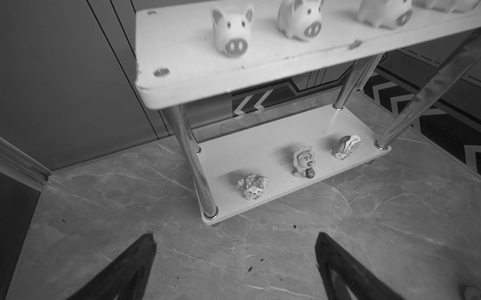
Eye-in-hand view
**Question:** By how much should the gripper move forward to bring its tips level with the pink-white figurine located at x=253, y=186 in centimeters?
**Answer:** approx. 19.1 centimetres

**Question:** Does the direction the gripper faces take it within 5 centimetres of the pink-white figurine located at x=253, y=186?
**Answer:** no

